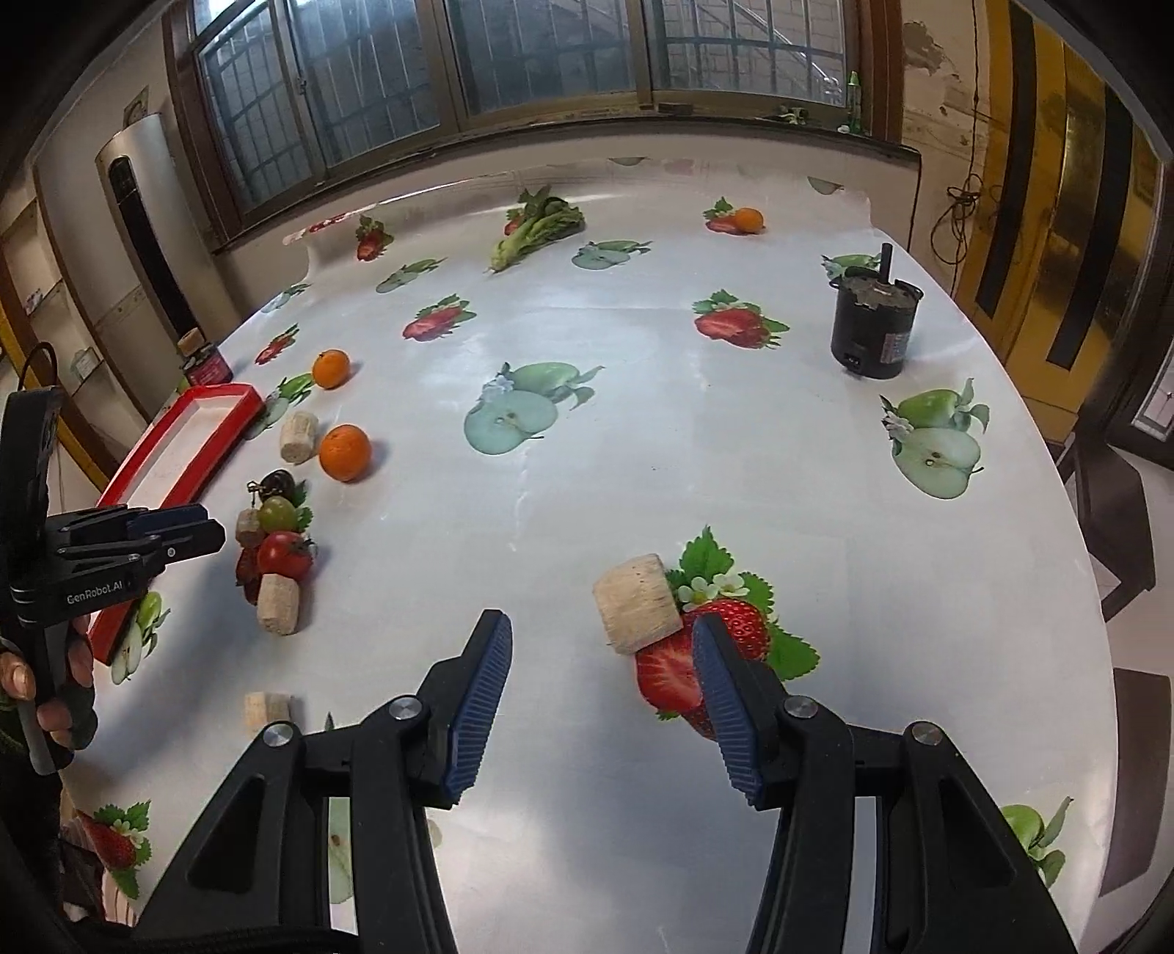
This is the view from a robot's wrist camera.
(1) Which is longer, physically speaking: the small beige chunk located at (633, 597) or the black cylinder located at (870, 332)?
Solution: black cylinder
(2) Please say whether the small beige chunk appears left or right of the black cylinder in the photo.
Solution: left
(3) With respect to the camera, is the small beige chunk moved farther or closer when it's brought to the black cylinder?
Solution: farther
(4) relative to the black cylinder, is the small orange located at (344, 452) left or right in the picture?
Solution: left
